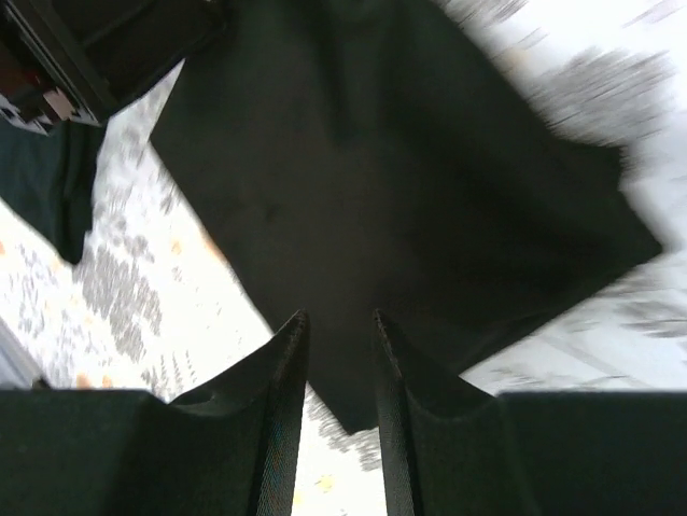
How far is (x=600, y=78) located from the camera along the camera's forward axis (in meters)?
0.17

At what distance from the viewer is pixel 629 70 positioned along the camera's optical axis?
0.16 meters

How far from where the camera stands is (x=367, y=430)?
0.26m

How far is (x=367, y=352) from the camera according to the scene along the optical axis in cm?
23.9

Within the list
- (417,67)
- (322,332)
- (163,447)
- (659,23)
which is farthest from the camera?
(322,332)

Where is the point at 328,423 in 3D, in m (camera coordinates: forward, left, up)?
(0.279, 0.010, -0.110)

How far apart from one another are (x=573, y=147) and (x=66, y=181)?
1.266 feet

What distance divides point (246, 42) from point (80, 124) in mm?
204

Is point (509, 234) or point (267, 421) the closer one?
point (267, 421)

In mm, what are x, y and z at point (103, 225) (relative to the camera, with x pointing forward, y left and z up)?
(383, 218, 29)

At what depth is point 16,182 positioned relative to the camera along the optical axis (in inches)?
16.31

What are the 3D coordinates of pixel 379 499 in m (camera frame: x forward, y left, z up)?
(0.267, -0.023, -0.155)

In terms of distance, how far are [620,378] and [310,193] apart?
0.566ft

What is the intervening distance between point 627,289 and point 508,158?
7.4 cm

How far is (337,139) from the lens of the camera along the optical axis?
0.21m

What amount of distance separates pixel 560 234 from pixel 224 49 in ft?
0.63

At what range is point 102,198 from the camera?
376mm

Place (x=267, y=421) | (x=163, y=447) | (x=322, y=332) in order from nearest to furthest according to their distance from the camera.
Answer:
1. (x=163, y=447)
2. (x=267, y=421)
3. (x=322, y=332)

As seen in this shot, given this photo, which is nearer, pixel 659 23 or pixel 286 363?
pixel 286 363

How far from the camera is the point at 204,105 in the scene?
0.804ft

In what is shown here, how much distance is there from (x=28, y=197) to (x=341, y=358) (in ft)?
1.20

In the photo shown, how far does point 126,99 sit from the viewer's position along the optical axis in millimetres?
162
